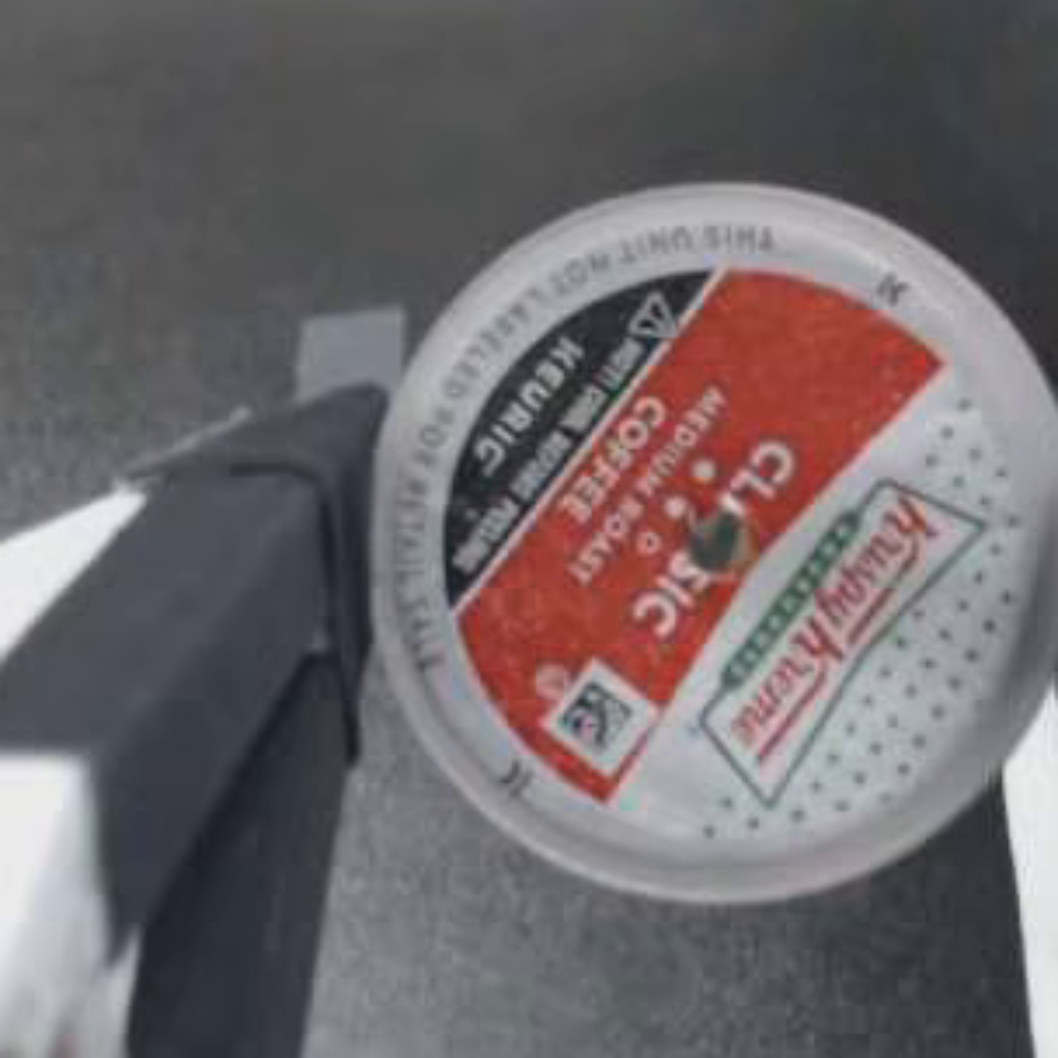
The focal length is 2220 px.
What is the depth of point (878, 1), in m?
0.403
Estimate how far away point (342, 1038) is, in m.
0.314
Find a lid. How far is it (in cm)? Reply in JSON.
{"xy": [722, 527], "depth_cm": 11.7}
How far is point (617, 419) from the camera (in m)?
0.118
